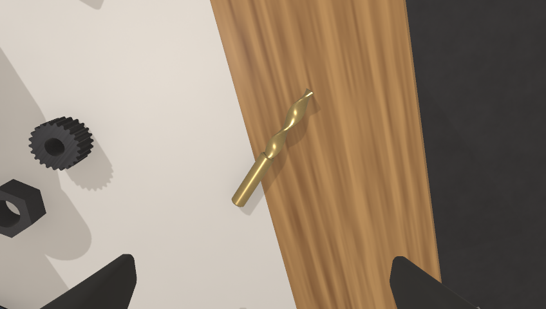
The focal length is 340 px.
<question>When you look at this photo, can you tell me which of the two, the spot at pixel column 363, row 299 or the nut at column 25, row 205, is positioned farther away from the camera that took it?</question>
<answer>spot at pixel column 363, row 299</answer>
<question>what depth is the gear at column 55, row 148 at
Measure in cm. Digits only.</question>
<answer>18.0</answer>
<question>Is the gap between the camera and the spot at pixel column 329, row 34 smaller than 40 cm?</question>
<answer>yes</answer>
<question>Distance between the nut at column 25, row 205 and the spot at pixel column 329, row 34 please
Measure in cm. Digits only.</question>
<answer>18.3</answer>
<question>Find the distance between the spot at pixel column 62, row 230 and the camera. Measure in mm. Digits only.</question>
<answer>204</answer>
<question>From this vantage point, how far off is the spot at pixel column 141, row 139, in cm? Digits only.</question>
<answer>18.8</answer>
